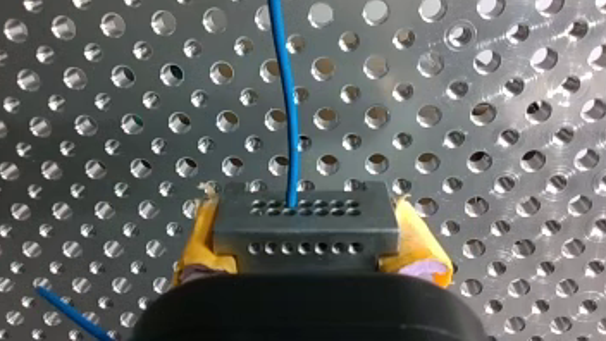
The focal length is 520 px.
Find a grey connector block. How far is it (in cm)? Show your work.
Location: (331, 235)
Edge pixels: (214, 227), (396, 227)
Apparent size = 396 - 214 = 182 px
True size ~ 4.4 cm
Depth = focal length * true size / apparent size = 520 * 4.4 / 182 = 12.6 cm
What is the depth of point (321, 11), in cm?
19.2
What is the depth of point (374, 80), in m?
0.199
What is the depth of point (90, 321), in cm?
25.6
